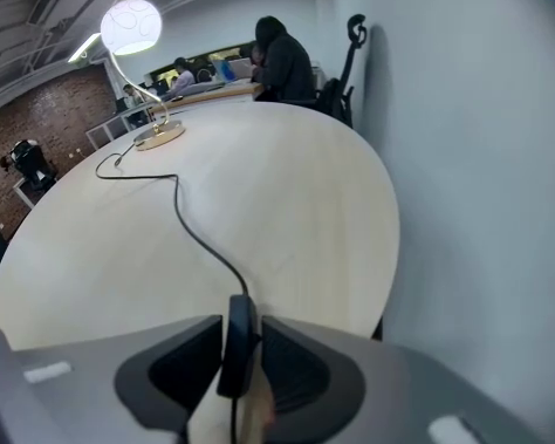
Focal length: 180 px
Prompt: Does pixel column 125, row 149 or pixel column 225, row 75 sit farther from the camera?
Response: pixel column 225, row 75

Prompt: Does pixel column 191, row 139 or pixel column 246, row 302 sit farther from the camera?
Response: pixel column 191, row 139

Prompt: Does pixel column 162, row 278 or pixel column 360, row 102 sit farther from the camera?
Response: pixel column 360, row 102

Prompt: Work out how far pixel column 297, row 307 is from the camera's viewpoint.
Response: 4.7 in

